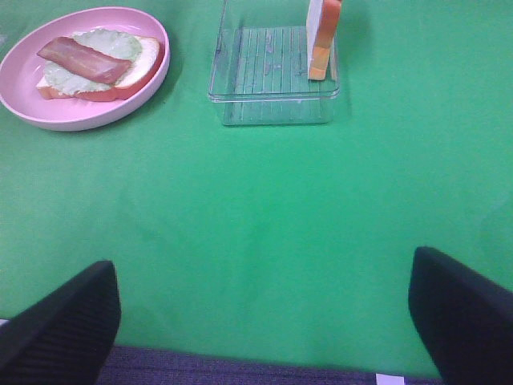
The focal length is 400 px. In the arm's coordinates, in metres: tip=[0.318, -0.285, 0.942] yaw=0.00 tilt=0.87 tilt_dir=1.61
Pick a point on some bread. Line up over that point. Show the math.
Bread: pixel (323, 18)
Going straight down, the gripper lands at: (263, 353)
Offset right in the picture ≈ 0.064 m
Offset up in the picture ≈ 0.294 m
Picture right, in the arm's axes = (cos(yaw), sin(yaw)) = (cos(0.00), sin(0.00)) = (1.000, 0.000)
Picture up, in the arm's axes = (-sin(yaw), cos(yaw)) = (0.000, 1.000)
Move = offset right × picture right + offset up × picture up = 0.064 × (1.000, 0.000) + 0.294 × (0.000, 1.000) = (0.064, 0.294) m
New position = tip + move = (0.318, -0.285) + (0.064, 0.294) = (0.382, 0.009) m
Distance to move = √(0.064² + 0.294²) = 0.301 m
Lined up before the move (within 0.02 m)? 0.301 ≥ 0.02, so no
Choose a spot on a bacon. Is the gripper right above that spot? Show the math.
Bacon: pixel (94, 66)
Going straight down, the gripper lands at: (263, 353)
Offset right in the picture ≈ -0.185 m
Offset up in the picture ≈ 0.303 m
Picture right, in the arm's axes = (cos(yaw), sin(yaw)) = (cos(0.00), sin(0.00)) = (1.000, 0.000)
Picture up, in the arm's axes = (-sin(yaw), cos(yaw)) = (0.000, 1.000)
Move = offset right × picture right + offset up × picture up = -0.185 × (1.000, 0.000) + 0.303 × (0.000, 1.000) = (-0.185, 0.303) m
New position = tip + move = (0.318, -0.285) + (-0.185, 0.303) = (0.133, 0.018) m
Distance to move = √((-0.185)² + 0.303²) = 0.355 m
Lined up (within 0.02 m)? 0.355 ≥ 0.02, so no
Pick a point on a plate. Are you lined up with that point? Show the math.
Plate: pixel (72, 114)
Going straight down, the gripper lands at: (263, 353)
Offset right in the picture ≈ -0.212 m
Offset up in the picture ≈ 0.255 m
Picture right, in the arm's axes = (cos(yaw), sin(yaw)) = (cos(0.00), sin(0.00)) = (1.000, 0.000)
Picture up, in the arm's axes = (-sin(yaw), cos(yaw)) = (0.000, 1.000)
Move = offset right × picture right + offset up × picture up = -0.212 × (1.000, 0.000) + 0.255 × (0.000, 1.000) = (-0.212, 0.255) m
New position = tip + move = (0.318, -0.285) + (-0.212, 0.255) = (0.106, -0.030) m
Distance to move = √((-0.212)² + 0.255²) = 0.332 m
Lined up (within 0.02 m)? 0.332 ≥ 0.02, so no
